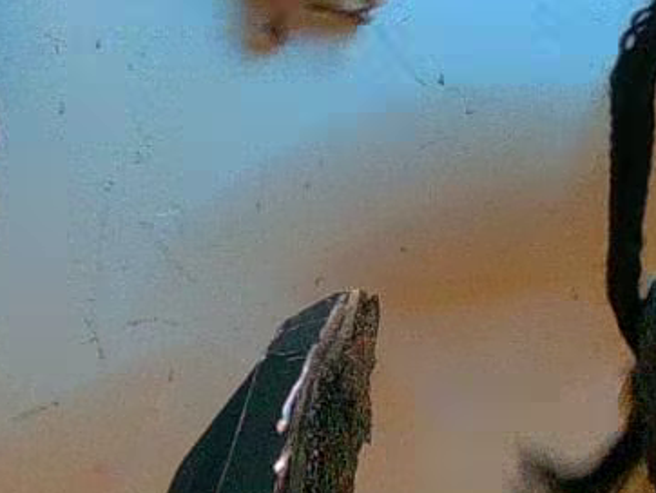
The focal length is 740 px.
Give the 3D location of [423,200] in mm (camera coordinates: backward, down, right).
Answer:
(-190, -12, 25)

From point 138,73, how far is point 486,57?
0.08 metres

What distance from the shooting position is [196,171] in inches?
6.60

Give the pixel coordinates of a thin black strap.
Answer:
[627, 182]

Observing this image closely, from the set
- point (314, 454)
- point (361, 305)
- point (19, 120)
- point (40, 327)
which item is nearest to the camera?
point (314, 454)

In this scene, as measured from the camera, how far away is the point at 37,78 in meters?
0.15

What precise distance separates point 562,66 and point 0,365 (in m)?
0.15

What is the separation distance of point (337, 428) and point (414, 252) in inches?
4.37

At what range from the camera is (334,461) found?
89 mm

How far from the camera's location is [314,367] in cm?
8.8

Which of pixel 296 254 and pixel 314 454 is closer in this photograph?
pixel 314 454

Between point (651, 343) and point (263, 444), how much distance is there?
54mm

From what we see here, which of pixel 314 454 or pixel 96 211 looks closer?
pixel 314 454

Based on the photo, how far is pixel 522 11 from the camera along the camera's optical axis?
0.545 ft

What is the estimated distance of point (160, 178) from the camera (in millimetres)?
166

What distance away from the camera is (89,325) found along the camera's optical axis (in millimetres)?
184

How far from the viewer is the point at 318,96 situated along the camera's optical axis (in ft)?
0.54

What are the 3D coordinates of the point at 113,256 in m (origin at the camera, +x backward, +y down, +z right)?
(-0.175, 0.002, -0.048)
